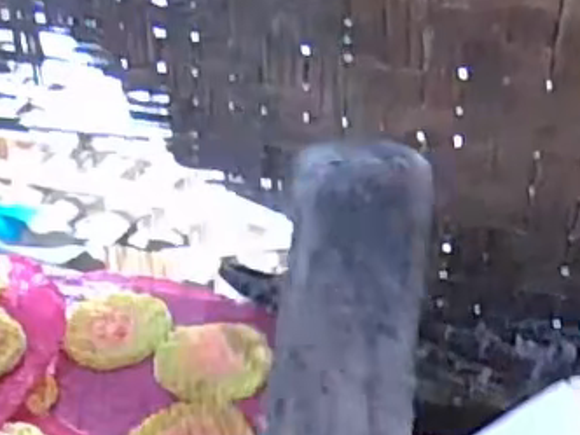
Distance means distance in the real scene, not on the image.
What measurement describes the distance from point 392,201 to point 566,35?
0.634 meters

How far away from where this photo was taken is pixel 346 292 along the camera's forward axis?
15.1 cm

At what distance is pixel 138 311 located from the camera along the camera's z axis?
2.360ft

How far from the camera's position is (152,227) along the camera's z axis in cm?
109.1

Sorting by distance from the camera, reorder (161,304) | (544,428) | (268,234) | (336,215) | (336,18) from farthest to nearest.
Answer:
(268,234) → (336,18) → (161,304) → (544,428) → (336,215)

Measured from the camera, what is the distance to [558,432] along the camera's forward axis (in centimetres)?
29.4

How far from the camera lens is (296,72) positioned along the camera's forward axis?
0.858 metres

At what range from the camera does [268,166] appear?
0.920 meters

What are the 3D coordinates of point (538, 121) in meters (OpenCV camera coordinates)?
(0.198, -0.077, 0.785)

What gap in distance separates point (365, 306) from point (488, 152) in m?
0.682

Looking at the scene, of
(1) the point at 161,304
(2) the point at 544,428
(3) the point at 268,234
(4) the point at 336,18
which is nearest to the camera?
(2) the point at 544,428

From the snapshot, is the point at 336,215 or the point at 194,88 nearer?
the point at 336,215

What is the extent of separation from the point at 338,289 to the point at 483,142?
2.236 ft

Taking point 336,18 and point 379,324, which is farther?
point 336,18

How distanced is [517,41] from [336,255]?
64.6 cm

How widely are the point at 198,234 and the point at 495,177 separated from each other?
383 mm

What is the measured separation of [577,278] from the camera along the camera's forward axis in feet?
2.781

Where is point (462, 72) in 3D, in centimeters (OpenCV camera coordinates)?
(13.8, -11.7, 78.9)

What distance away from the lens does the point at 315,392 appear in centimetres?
15.3

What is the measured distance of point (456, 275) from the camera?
883mm

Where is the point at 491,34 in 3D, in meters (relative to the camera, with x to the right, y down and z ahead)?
(0.156, -0.142, 0.761)

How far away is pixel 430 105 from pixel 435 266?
16.1cm
